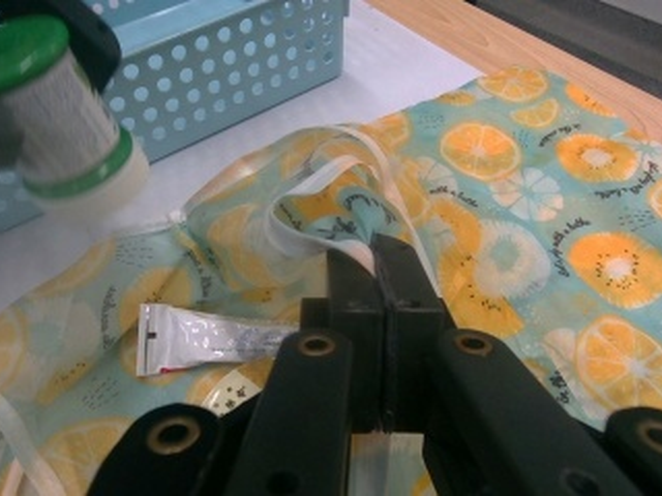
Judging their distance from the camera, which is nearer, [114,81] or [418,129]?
[114,81]

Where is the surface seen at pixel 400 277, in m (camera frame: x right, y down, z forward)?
(0.014, 0.006, 0.092)

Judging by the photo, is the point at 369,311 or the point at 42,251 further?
the point at 42,251

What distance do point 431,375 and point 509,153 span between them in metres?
0.246

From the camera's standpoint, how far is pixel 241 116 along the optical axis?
318 mm

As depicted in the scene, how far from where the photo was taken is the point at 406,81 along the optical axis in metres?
0.345

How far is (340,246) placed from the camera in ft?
0.383

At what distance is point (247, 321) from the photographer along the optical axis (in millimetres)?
213

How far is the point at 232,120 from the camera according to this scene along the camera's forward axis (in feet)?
1.041

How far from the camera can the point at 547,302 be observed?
225 mm

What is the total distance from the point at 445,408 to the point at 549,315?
0.176 metres

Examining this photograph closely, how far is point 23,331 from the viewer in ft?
0.617

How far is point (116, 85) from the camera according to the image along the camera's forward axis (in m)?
0.250

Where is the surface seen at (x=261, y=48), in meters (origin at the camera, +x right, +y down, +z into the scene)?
(-0.045, -0.129, 0.288)

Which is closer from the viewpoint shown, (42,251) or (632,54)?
(42,251)

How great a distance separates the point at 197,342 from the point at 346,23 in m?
0.311

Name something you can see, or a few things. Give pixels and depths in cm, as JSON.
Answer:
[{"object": "white tube", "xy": [207, 339], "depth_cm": 21.1}, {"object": "jar", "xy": [52, 114], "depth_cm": 12.8}, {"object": "perforated blue basket", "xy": [230, 71], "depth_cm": 28.7}]

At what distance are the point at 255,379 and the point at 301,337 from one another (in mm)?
128
